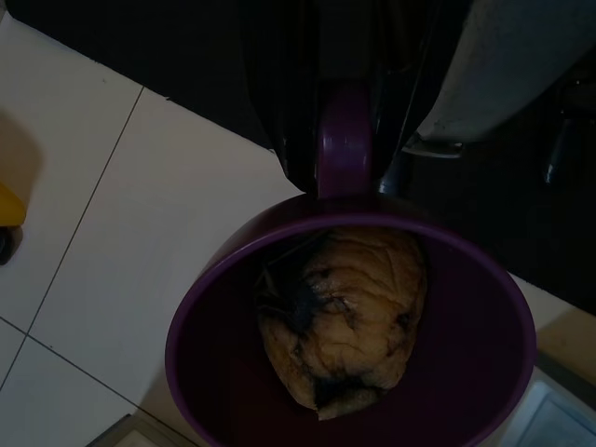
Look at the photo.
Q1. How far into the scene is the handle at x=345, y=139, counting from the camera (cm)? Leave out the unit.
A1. 7.8

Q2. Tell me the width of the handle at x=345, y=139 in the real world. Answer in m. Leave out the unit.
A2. 0.011

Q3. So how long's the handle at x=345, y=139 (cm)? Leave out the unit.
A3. 2.4

